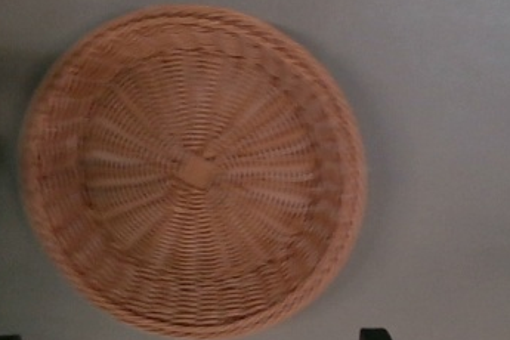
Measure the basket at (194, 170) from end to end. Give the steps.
Actual size ≈ 29.2 cm
Edges: (22, 172), (364, 172)
Apparent size = 364 − 22 = 342 px
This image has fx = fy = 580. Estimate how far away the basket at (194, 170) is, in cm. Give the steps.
Depth = focal length × actual size / apparent size = 580 × 29.2 / 342 = 49.5 cm
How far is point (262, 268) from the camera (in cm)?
53.6
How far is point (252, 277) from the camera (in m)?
0.536
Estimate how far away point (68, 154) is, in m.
0.515
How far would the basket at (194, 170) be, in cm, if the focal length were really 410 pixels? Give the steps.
Depth = focal length × actual size / apparent size = 410 × 29.2 / 342 = 35.0 cm
